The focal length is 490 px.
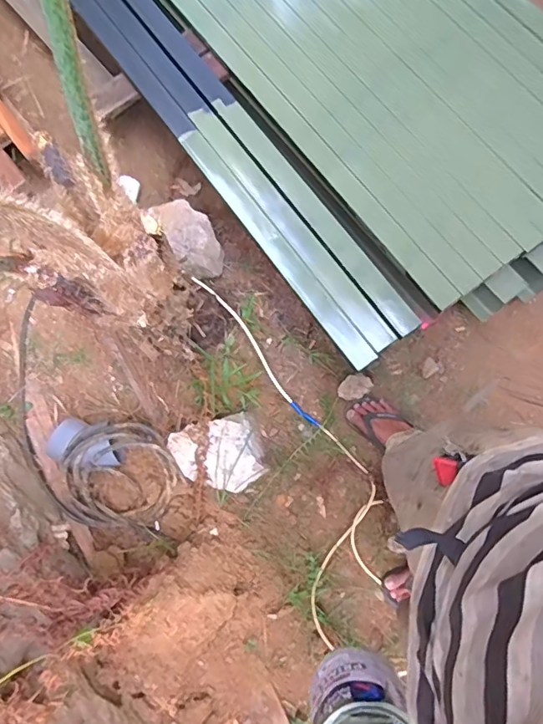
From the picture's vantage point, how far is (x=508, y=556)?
35.7 cm

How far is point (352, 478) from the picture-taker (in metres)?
1.290

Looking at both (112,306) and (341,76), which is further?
(341,76)

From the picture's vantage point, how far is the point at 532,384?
1.336 meters

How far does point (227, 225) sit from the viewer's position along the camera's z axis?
4.840ft

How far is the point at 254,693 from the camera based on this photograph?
1141 millimetres

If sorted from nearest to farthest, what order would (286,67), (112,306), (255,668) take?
(112,306) < (255,668) < (286,67)

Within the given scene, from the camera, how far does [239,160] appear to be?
1.232 meters

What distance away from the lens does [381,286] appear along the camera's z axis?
1.123 meters

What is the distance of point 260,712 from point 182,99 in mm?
1504

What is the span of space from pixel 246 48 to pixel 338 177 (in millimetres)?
460

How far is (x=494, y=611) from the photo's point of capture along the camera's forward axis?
0.340m

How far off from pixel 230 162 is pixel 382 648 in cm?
124.2

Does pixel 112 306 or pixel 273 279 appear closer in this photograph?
pixel 112 306

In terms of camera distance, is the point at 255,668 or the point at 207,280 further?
the point at 207,280

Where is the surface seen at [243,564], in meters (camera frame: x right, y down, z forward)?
(-0.068, 0.490, 1.196)

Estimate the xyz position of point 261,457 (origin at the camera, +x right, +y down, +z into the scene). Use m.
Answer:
(-0.024, 0.244, 1.261)

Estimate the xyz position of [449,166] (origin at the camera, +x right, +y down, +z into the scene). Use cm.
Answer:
(42.0, -46.0, 116.5)

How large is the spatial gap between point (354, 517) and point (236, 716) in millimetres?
524

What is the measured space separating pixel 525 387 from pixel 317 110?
90.0cm

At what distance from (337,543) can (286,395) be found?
40.0 centimetres

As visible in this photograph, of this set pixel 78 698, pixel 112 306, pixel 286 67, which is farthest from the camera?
pixel 286 67

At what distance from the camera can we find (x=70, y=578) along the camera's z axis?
37.59 inches
